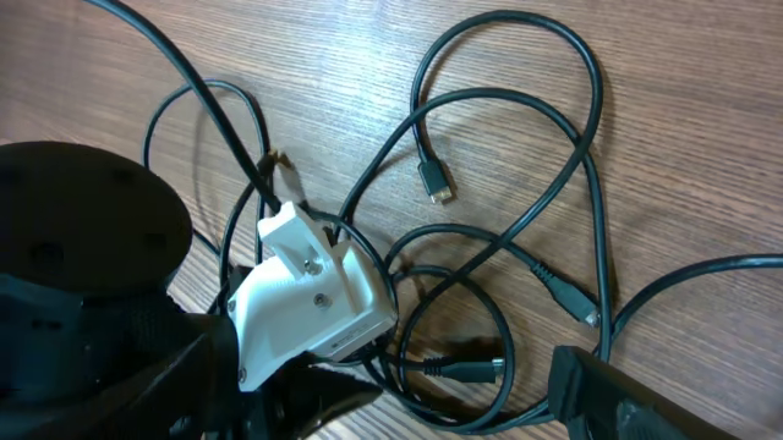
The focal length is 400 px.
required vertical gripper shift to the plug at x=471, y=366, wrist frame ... 11 cm down
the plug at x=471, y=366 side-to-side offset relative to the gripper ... 5 cm to the right
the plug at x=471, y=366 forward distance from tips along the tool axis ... 11 cm
